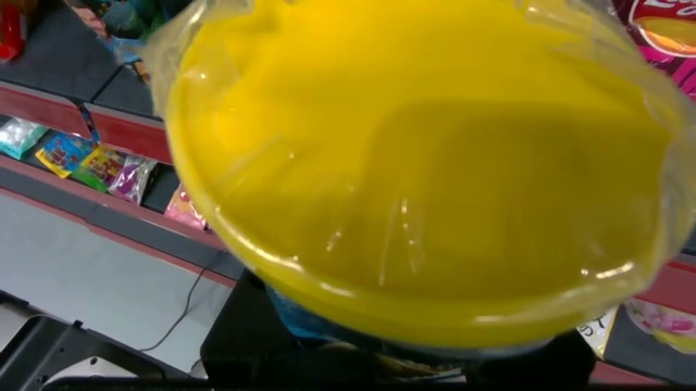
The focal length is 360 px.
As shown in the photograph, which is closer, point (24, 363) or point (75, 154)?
point (24, 363)

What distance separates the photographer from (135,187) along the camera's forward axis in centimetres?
83.6

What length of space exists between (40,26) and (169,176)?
41.9 cm

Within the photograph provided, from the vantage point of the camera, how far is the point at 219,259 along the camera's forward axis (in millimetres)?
1178

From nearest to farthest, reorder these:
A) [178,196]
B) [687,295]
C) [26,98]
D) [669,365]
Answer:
[687,295], [26,98], [669,365], [178,196]

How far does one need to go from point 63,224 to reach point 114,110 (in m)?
1.391

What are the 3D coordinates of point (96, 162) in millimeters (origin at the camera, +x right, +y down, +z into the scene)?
(-621, -86, 887)

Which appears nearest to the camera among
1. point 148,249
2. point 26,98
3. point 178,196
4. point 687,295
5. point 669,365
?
point 687,295

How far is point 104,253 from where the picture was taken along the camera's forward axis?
4.459ft

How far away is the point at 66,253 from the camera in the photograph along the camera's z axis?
137.8cm

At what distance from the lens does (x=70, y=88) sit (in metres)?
0.401

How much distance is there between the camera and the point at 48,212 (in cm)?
142.2

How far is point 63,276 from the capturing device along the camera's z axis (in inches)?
53.03

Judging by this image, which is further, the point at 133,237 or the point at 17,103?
the point at 133,237

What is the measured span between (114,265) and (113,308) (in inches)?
6.28

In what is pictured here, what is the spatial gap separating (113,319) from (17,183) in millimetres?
692

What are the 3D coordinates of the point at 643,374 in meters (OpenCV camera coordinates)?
(0.464, 0.276, 0.551)

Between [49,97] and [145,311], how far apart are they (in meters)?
1.075

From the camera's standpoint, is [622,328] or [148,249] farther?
[148,249]

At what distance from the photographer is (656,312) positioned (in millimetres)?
530

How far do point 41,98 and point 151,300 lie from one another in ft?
3.456

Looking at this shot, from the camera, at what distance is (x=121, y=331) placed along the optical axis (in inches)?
49.17

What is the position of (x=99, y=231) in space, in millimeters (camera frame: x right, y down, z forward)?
(-909, 131, 1316)
